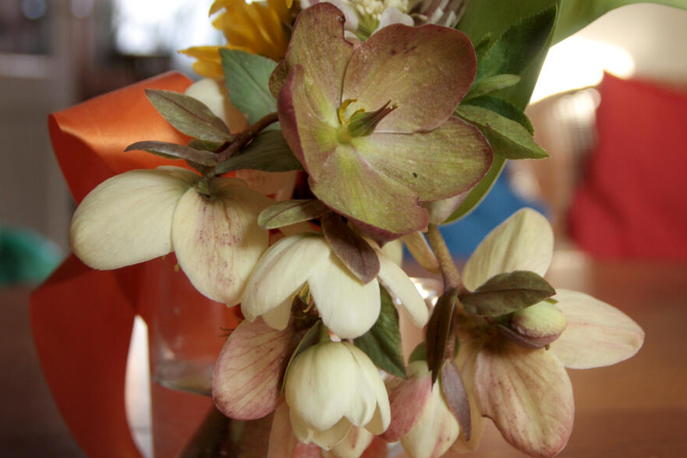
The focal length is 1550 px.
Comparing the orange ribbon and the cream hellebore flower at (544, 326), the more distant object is the orange ribbon.
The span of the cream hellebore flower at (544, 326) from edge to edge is 77 millimetres.
